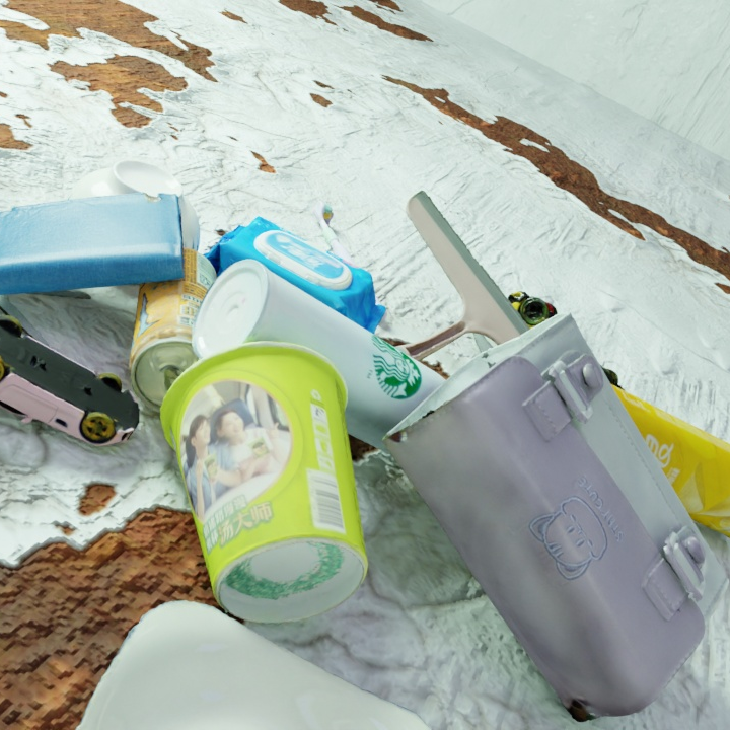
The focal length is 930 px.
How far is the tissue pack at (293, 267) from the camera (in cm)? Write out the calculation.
Edge pixels: (211, 247), (385, 311)
Physical size ≈ 15.4 cm
Apparent size = √((385 − 211)² + (311 − 247)²) = 185 px
Distance = focal length × physical size ÷ apparent size = 930 × 15.4 ÷ 185 = 77.4 cm
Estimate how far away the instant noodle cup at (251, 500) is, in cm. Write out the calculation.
Edge pixels: (236, 347), (318, 615)
Physical size ≈ 15.3 cm
Apparent size = √((318 − 236)² + (615 − 347)²) = 280 px
Distance = focal length × physical size ÷ apparent size = 930 × 15.3 ÷ 280 = 50.8 cm
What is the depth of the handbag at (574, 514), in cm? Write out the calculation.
Edge pixels: (465, 364), (677, 672)
Physical size ≈ 21.9 cm
Apparent size = √((677 − 465)² + (672 − 364)²) = 374 px
Distance = focal length × physical size ÷ apparent size = 930 × 21.9 ÷ 374 = 54.5 cm
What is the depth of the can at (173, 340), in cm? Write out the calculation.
Edge pixels: (188, 248), (148, 410)
Physical size ≈ 11.4 cm
Apparent size = √((188 − 148)² + (410 − 248)²) = 167 px
Distance = focal length × physical size ÷ apparent size = 930 × 11.4 ÷ 167 = 63.5 cm
